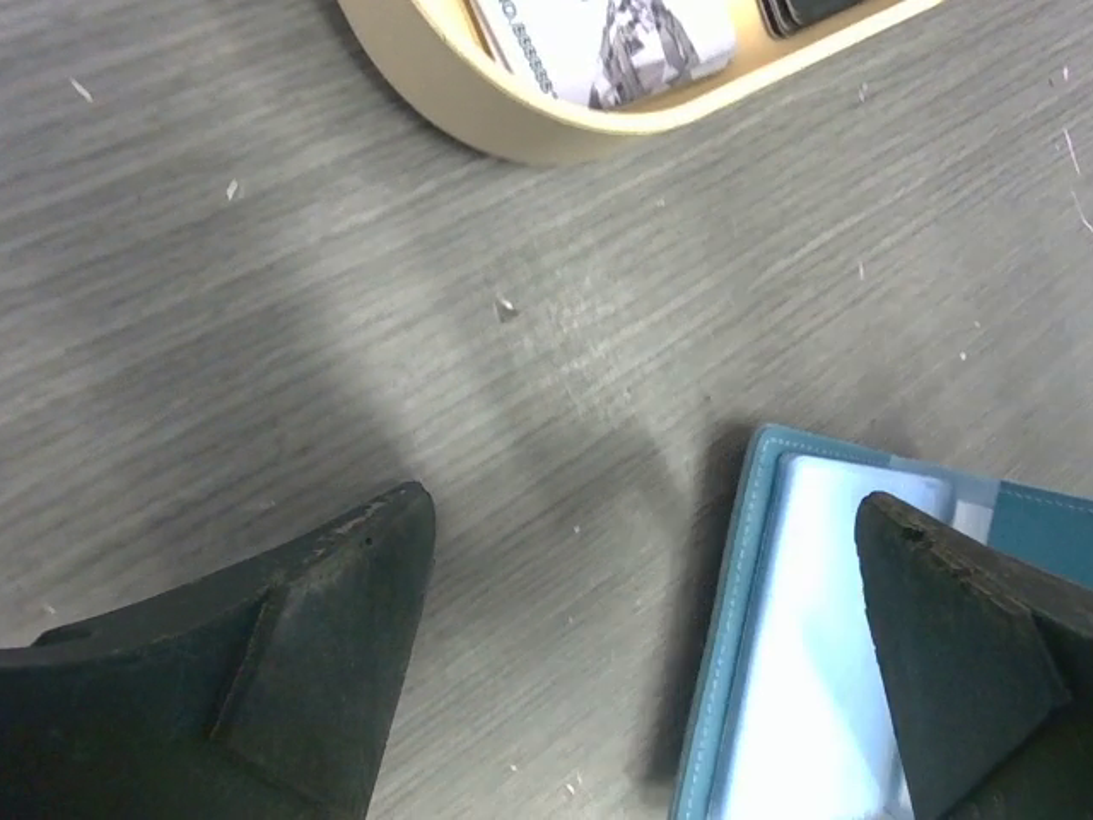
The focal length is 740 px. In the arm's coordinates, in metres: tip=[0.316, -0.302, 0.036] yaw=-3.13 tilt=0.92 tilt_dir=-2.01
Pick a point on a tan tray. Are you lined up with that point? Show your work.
Tan tray: pixel (419, 35)
Where the gripper would land, going straight down: (590, 486)
Offset right in the image ≈ -0.046 m
Offset up in the image ≈ 0.076 m
Image right, in the arm's axes = (cos(yaw), sin(yaw)) = (cos(-3.13), sin(-3.13)) = (-1.000, -0.012)
Image up, in the arm's axes = (-sin(yaw), cos(yaw)) = (0.012, -1.000)
Move = offset right · image right + offset up · image up = -0.046 · (-1.000, -0.012) + 0.076 · (0.012, -1.000) = (0.047, -0.075) m
Target = tip + move = (0.316, -0.302) + (0.047, -0.075) = (0.363, -0.377) m
Length of the move = √(0.047² + (-0.075)²) = 0.089 m
Lined up (within 0.02 m)? 0.089 ≥ 0.02, so no
